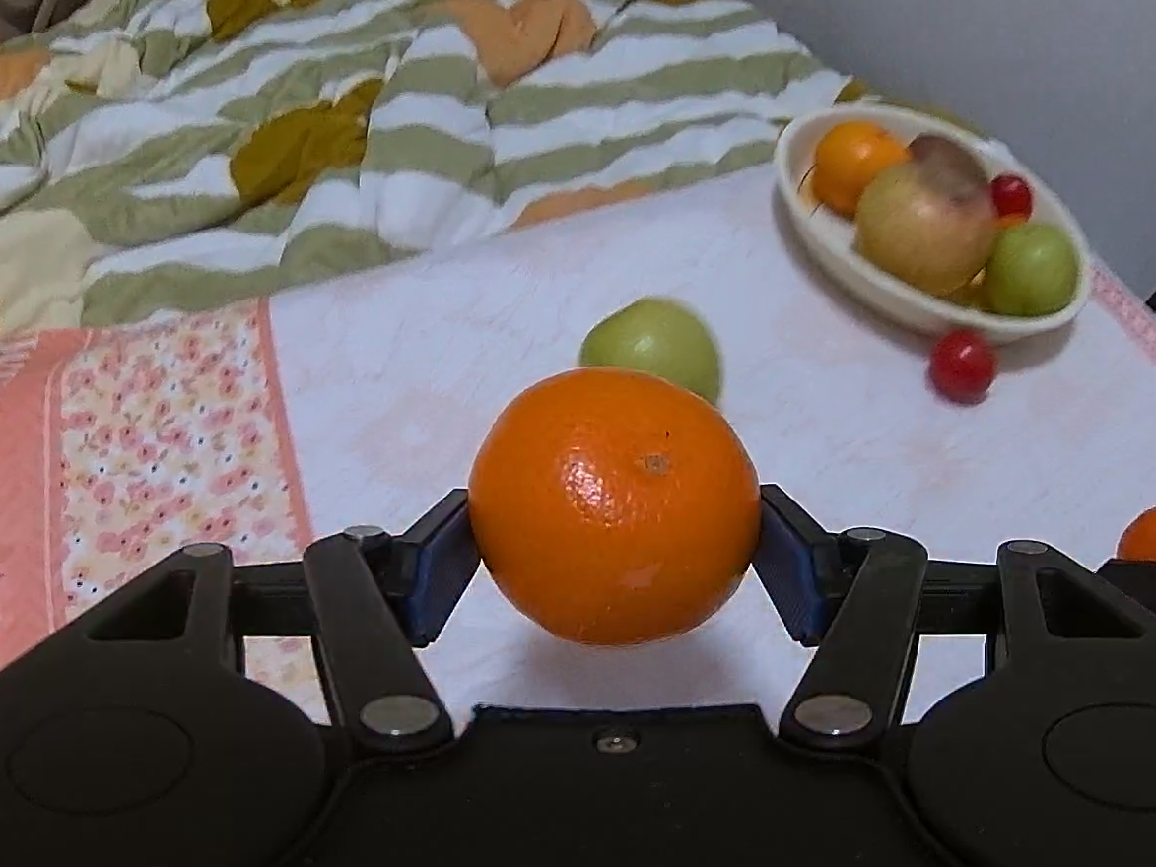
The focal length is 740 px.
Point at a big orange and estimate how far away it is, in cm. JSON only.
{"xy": [616, 497], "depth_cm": 12.2}
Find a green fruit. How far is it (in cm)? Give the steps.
Pixel: (654, 337)
Edge pixels: (598, 324), (720, 360)
Apparent size = sqrt((720 - 598)**2 + (360 - 324)**2) = 127 px
Actual size ~ 4.8 cm
Depth = focal length * actual size / apparent size = 740 * 4.8 / 127 = 28.0 cm
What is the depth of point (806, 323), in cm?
35.2
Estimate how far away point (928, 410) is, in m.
0.32
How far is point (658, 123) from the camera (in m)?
0.80
